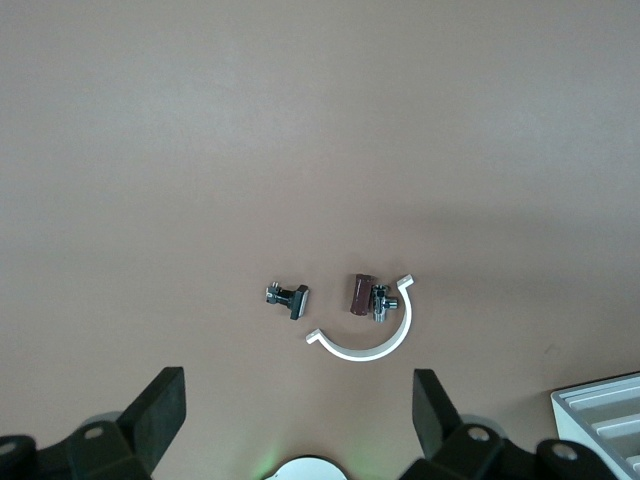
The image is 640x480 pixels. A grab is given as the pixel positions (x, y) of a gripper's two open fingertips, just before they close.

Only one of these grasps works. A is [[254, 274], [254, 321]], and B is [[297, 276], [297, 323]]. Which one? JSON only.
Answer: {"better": "B", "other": "misses"}

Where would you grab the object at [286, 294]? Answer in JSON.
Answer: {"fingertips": [[263, 300], [313, 293]]}

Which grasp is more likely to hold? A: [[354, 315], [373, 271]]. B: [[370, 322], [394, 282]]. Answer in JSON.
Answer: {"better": "A", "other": "blocked"}

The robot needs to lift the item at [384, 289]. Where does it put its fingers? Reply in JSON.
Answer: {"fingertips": [[349, 283], [393, 313]]}

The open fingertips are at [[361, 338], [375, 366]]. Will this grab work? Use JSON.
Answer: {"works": true}

